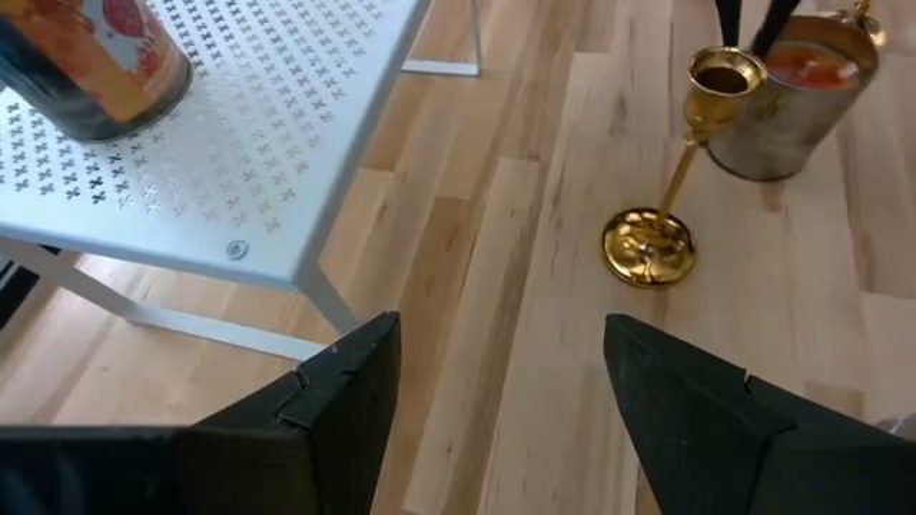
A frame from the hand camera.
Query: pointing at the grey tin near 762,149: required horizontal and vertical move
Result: Right by 21.3 cm, up by 1.7 cm.
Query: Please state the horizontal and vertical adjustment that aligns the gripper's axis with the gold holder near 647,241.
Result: Right by 12.2 cm, down by 4.4 cm.
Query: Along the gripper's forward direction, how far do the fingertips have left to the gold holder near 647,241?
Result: Approximately 22.0 cm.
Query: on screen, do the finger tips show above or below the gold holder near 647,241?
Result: Below.
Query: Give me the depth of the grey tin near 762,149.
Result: Approximately 34.2 cm.
